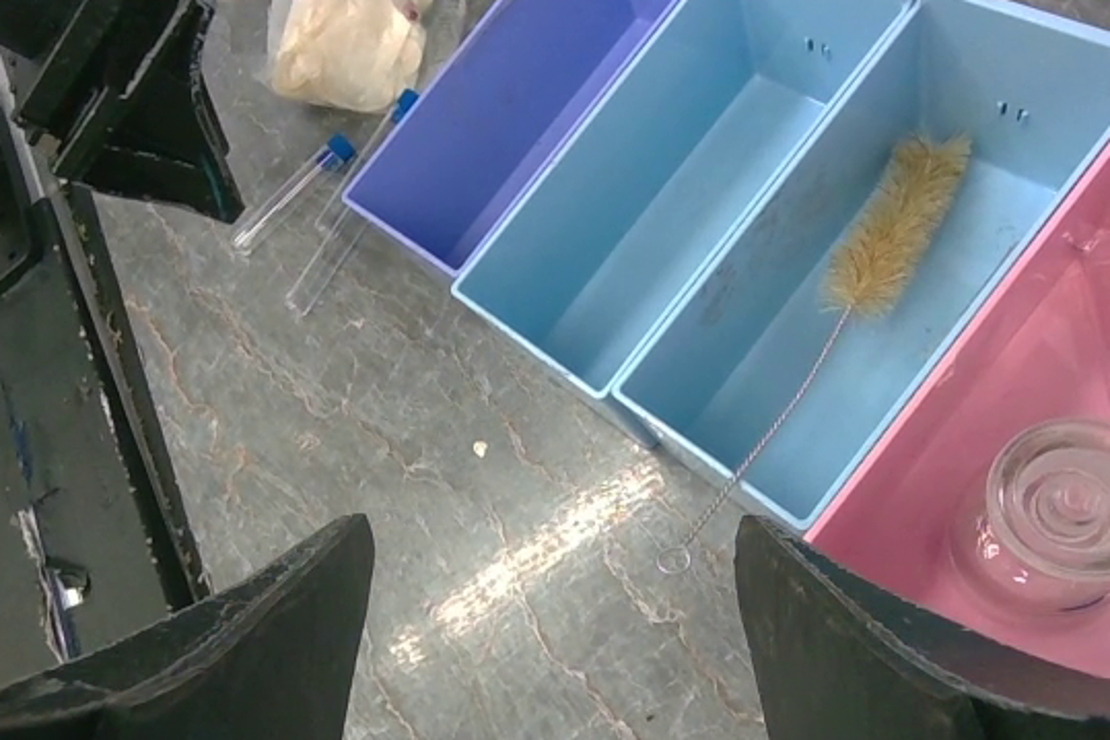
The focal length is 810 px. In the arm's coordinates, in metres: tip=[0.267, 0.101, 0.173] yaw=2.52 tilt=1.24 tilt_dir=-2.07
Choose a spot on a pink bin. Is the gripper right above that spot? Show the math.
Pink bin: pixel (1030, 359)
Spot straight below the gripper: (702, 634)
Offset right in the image ≈ 0.121 m
Offset up in the image ≈ 0.087 m
Image right, in the arm's axes = (cos(yaw), sin(yaw)) = (cos(2.52), sin(2.52)) = (-0.813, 0.582)
Image up, in the arm's axes = (-sin(yaw), cos(yaw)) = (-0.582, -0.813)
Move = offset right × image right + offset up × image up = 0.121 × (-0.813, 0.582) + 0.087 × (-0.582, -0.813) = (-0.149, 0.000) m
Target = tip + move = (0.267, 0.101) + (-0.149, 0.000) = (0.118, 0.101) m
Distance to move = √((-0.149)² + 0.000²) = 0.149 m
Lined up (within 0.02 m)? 0.149 ≥ 0.02, so no
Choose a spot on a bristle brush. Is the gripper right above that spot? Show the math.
Bristle brush: pixel (870, 266)
Spot straight below the gripper: (702, 634)
Offset right in the image ≈ 0.071 m
Offset up in the image ≈ 0.111 m
Image right, in the arm's axes = (cos(yaw), sin(yaw)) = (cos(2.52), sin(2.52)) = (-0.813, 0.582)
Image up, in the arm's axes = (-sin(yaw), cos(yaw)) = (-0.582, -0.813)
Move = offset right × image right + offset up × image up = 0.071 × (-0.813, 0.582) + 0.111 × (-0.582, -0.813) = (-0.122, -0.049) m
Target = tip + move = (0.267, 0.101) + (-0.122, -0.049) = (0.145, 0.052) m
Distance to move = √((-0.122)² + (-0.049)²) = 0.131 m
Lined up (within 0.02 m)? 0.131 ≥ 0.02, so no
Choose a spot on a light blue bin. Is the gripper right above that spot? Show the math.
Light blue bin: pixel (1034, 85)
Spot straight below the gripper: (702, 634)
Offset right in the image ≈ 0.127 m
Offset up in the image ≈ 0.160 m
Image right, in the arm's axes = (cos(yaw), sin(yaw)) = (cos(2.52), sin(2.52)) = (-0.813, 0.582)
Image up, in the arm's axes = (-sin(yaw), cos(yaw)) = (-0.582, -0.813)
Move = offset right × image right + offset up × image up = 0.127 × (-0.813, 0.582) + 0.160 × (-0.582, -0.813) = (-0.196, -0.056) m
Target = tip + move = (0.267, 0.101) + (-0.196, -0.056) = (0.071, 0.045) m
Distance to move = √((-0.196)² + (-0.056)²) = 0.204 m
Lined up (within 0.02 m)? 0.204 ≥ 0.02, so no
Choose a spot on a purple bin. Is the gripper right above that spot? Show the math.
Purple bin: pixel (563, 29)
Spot straight below the gripper: (702, 634)
Offset right in the image ≈ -0.037 m
Offset up in the image ≈ 0.256 m
Image right, in the arm's axes = (cos(yaw), sin(yaw)) = (cos(2.52), sin(2.52)) = (-0.813, 0.582)
Image up, in the arm's axes = (-sin(yaw), cos(yaw)) = (-0.582, -0.813)
Move = offset right × image right + offset up × image up = -0.037 × (-0.813, 0.582) + 0.256 × (-0.582, -0.813) = (-0.119, -0.230) m
Target = tip + move = (0.267, 0.101) + (-0.119, -0.230) = (0.148, -0.129) m
Distance to move = √((-0.119)² + (-0.230)²) = 0.259 m
Lined up (within 0.02 m)? 0.259 ≥ 0.02, so no
